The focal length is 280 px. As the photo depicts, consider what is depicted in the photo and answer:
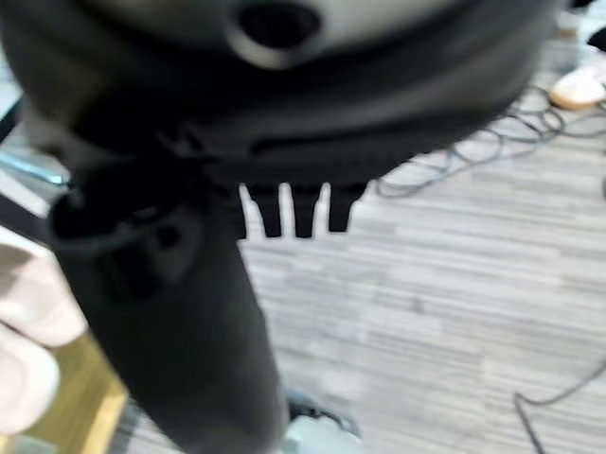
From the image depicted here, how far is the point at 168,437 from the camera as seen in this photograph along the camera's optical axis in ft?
0.246

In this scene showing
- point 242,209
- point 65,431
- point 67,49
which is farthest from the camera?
point 65,431

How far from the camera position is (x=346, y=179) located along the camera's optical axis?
0.216 feet

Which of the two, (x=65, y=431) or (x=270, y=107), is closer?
(x=270, y=107)

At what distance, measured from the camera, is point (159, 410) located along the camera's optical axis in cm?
6.7

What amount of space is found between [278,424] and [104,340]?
0.064m

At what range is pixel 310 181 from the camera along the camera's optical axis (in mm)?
66

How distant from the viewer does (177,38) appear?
0.130 feet

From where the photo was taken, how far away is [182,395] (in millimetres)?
65

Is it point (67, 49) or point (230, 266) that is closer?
point (67, 49)

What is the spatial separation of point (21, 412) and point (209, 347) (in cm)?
38.2

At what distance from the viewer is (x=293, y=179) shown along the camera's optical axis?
65mm

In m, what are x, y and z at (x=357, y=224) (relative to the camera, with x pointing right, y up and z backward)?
(0.126, 0.025, -0.674)

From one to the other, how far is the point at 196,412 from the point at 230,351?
0.061 ft

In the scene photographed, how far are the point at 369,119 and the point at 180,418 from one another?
0.262 ft

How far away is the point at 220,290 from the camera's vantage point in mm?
61

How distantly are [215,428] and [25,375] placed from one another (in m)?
0.367

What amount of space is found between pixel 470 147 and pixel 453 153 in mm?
47

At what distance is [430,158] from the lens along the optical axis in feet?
2.390

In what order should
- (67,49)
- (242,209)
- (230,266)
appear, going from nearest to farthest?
1. (67,49)
2. (230,266)
3. (242,209)

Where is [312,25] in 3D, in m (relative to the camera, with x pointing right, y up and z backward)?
(0.001, 0.030, -0.041)

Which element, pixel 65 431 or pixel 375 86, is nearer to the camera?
pixel 375 86

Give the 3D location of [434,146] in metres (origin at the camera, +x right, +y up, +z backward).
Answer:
(0.025, 0.017, -0.056)
